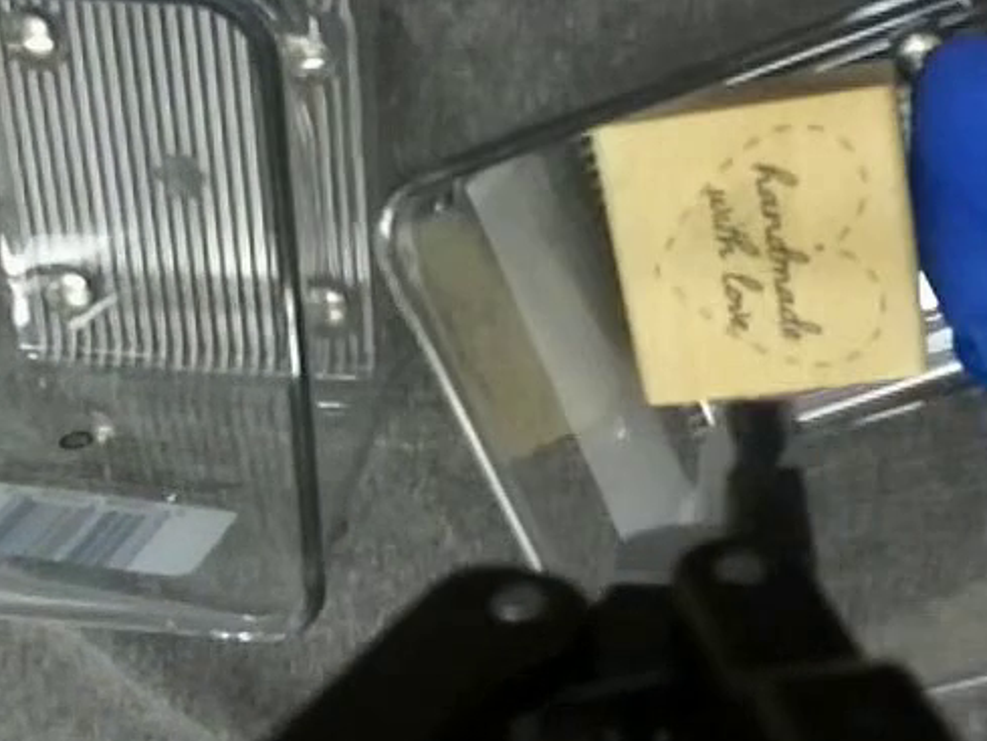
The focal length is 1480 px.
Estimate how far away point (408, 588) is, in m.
0.318
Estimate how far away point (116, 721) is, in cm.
34.1
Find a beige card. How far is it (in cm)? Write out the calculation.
Position in the image: (751, 180)
Opposite edges: (741, 88), (787, 391)
Span in pixels = √((787 - 741)² + (391 - 88)²) = 306 px
Physical span ≈ 5.4 cm
Distance = focal length · physical span / span in pixels = 1480 · 5.4 / 306 = 26.1 cm
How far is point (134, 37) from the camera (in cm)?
26.8
